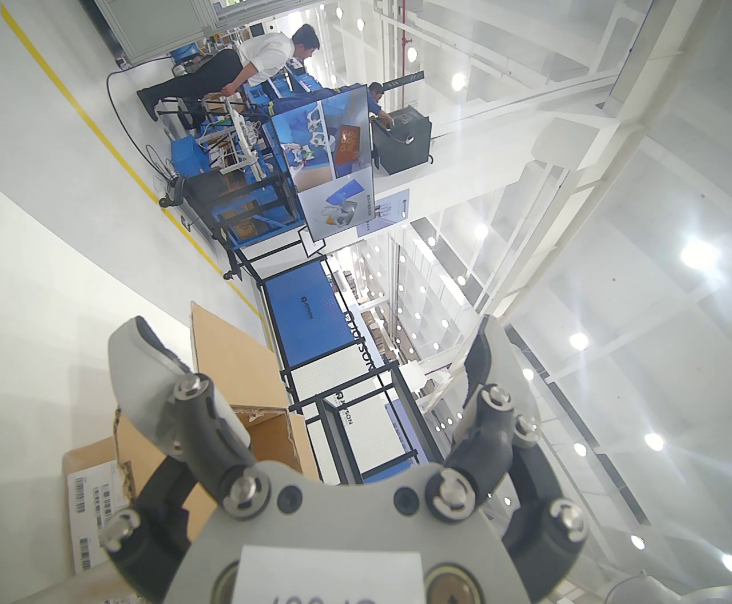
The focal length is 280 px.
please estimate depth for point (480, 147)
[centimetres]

~381.2 centimetres.

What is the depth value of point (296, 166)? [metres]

~2.443 metres.

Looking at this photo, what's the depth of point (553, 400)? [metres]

~7.471 metres.

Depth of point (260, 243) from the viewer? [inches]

~144.3 inches.

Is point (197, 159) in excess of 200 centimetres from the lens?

Yes.

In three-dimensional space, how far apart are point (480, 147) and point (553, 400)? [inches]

~285.1 inches.

